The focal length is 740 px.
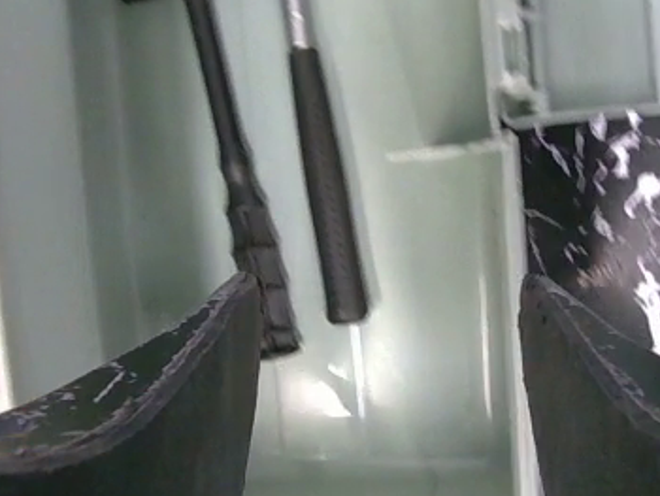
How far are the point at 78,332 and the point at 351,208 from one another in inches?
5.79

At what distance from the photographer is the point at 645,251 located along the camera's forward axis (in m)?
0.317

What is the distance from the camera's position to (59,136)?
0.235m

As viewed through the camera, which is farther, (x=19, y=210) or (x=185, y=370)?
(x=19, y=210)

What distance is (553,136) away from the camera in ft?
1.058

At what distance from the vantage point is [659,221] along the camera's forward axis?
31.4cm

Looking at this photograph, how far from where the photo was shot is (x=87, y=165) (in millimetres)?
358

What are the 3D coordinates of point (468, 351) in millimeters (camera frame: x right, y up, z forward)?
(65, -49, 346)

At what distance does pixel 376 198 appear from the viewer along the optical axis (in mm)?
350

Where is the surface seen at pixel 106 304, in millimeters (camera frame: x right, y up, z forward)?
(-106, -26, 366)

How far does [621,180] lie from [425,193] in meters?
0.089

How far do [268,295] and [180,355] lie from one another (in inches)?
9.85

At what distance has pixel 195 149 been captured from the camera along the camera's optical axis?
368 millimetres

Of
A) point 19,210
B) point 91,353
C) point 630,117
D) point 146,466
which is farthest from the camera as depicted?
point 630,117

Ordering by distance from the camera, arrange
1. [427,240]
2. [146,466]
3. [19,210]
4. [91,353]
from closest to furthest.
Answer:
[146,466], [19,210], [91,353], [427,240]

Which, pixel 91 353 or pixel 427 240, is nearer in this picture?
pixel 91 353

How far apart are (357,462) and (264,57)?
0.663 ft

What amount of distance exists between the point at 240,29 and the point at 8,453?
31.1 cm

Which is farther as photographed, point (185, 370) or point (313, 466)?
point (313, 466)

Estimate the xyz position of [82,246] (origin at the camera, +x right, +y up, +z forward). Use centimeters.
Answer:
(-7.8, 0.1, 24.3)

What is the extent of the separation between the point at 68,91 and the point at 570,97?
0.525 feet

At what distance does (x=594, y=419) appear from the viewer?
92mm

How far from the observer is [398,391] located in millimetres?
358
